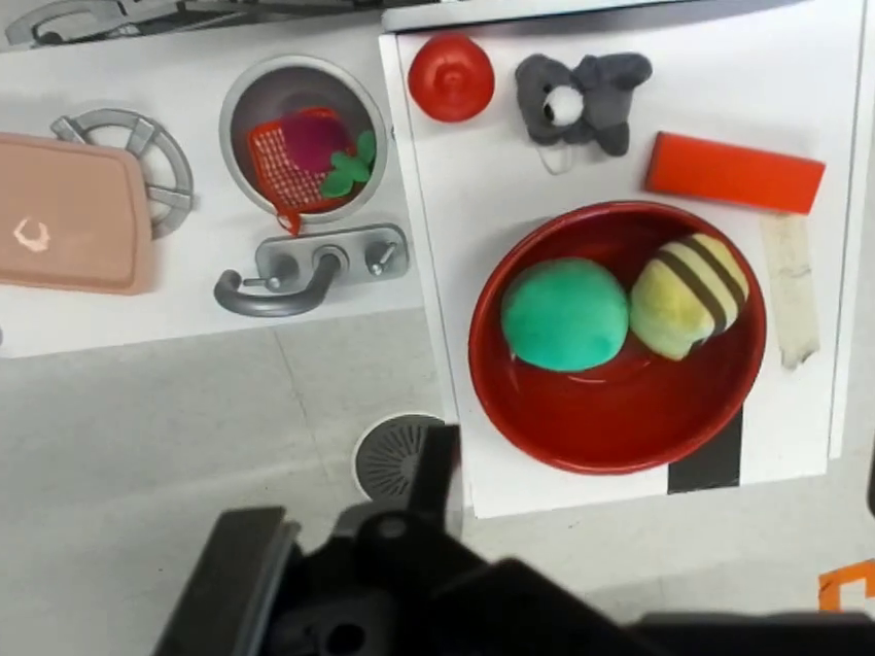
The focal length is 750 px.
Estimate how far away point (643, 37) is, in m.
0.39
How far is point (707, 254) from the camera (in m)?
0.36
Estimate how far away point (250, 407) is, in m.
1.38
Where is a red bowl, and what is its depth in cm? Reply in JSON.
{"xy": [597, 437], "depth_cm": 44.0}
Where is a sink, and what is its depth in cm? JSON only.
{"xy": [285, 88], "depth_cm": 74.5}
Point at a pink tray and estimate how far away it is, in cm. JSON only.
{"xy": [25, 205], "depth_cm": 73.6}
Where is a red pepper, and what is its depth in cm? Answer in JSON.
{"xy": [452, 78], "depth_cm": 34.1}
